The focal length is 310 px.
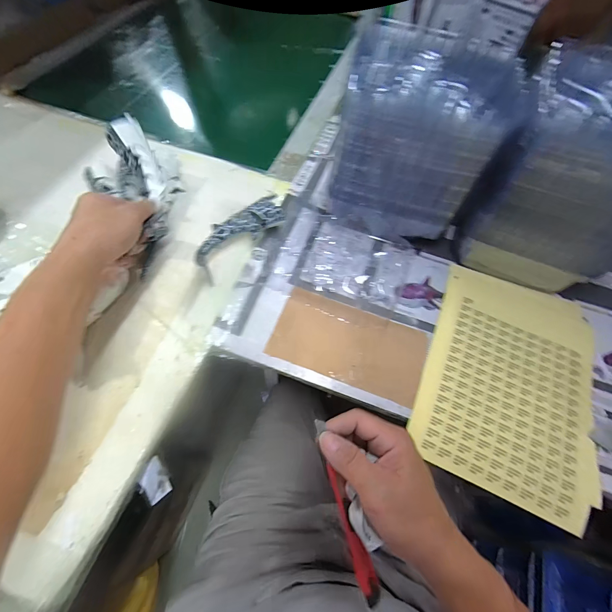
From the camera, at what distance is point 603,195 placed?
0.349m

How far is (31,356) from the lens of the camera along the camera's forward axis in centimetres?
25.3

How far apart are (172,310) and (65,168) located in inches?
16.06

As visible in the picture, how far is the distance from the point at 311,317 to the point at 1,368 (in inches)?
12.41

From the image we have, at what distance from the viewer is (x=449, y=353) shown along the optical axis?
43.5 centimetres

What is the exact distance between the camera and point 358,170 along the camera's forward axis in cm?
43.3

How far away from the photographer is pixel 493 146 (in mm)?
361

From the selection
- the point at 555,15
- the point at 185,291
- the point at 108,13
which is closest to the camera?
the point at 185,291

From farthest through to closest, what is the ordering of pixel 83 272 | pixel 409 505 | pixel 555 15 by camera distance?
pixel 555 15 > pixel 83 272 > pixel 409 505

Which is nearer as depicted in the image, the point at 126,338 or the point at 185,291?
the point at 126,338

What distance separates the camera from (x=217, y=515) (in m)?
0.489

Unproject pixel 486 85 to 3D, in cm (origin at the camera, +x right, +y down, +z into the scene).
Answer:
(24.4, -29.8, 42.3)

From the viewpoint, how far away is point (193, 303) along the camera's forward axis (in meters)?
0.439

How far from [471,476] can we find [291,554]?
0.824ft

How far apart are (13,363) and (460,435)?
0.456 m

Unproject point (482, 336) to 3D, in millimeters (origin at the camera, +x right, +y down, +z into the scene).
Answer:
(255, 44, 451)

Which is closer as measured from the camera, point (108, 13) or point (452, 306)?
point (452, 306)

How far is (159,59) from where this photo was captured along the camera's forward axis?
77.1cm

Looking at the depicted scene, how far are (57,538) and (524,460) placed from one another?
0.513m

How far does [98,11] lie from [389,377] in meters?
1.132

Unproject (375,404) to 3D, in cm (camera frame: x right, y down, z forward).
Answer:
(8.9, 12.5, 39.5)

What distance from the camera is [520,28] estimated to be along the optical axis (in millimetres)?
790
